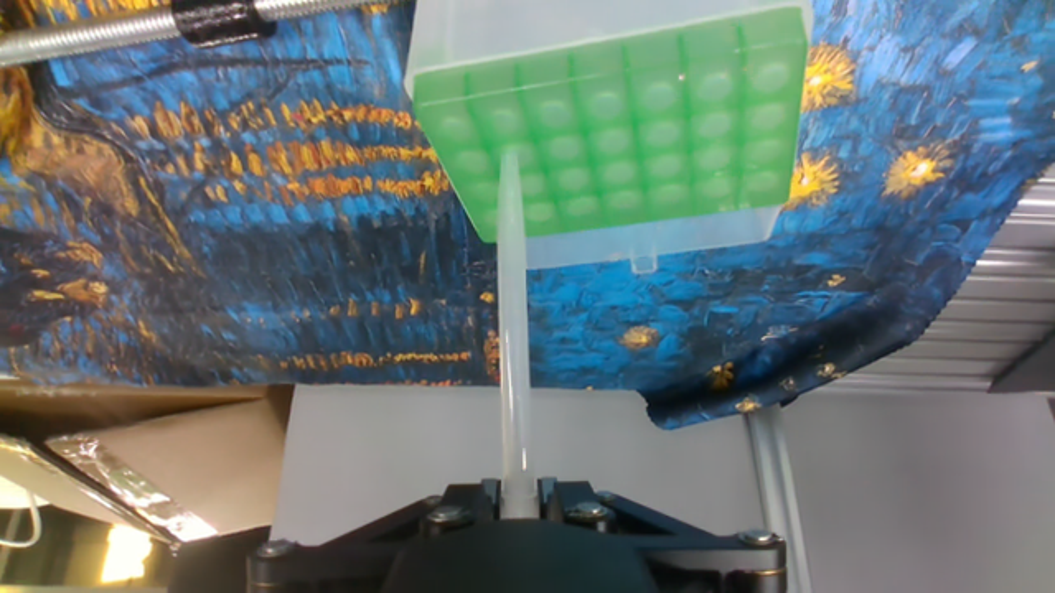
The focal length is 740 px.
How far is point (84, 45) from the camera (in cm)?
36.0
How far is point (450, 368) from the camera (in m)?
0.759
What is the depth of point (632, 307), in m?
0.646
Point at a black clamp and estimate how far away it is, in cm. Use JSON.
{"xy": [243, 25], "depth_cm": 34.6}
